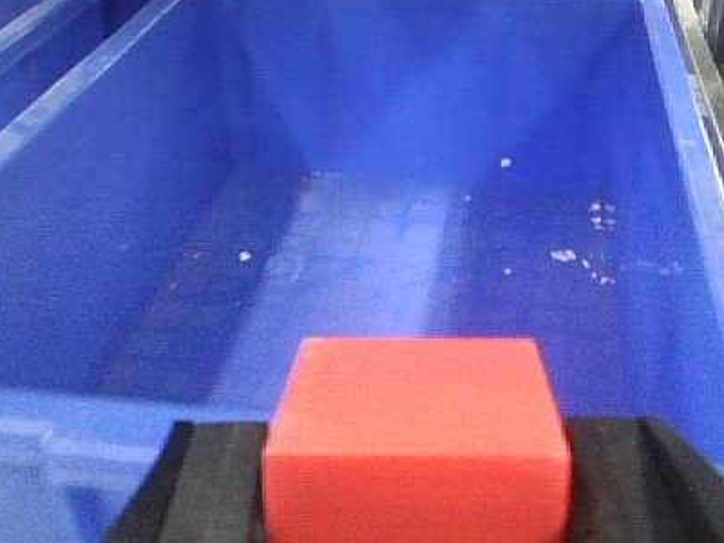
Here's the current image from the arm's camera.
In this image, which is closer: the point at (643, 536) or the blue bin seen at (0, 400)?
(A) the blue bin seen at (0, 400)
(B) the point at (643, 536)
B

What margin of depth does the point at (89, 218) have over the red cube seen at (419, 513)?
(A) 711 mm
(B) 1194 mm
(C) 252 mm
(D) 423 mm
D

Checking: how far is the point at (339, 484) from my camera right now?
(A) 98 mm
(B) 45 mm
A

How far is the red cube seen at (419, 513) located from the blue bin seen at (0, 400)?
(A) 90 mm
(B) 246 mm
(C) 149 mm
B

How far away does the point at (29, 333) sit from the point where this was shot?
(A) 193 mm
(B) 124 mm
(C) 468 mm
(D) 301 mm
C

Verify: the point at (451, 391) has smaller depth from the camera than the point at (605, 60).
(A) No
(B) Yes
B

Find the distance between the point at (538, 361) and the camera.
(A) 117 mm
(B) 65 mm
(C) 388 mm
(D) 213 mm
A

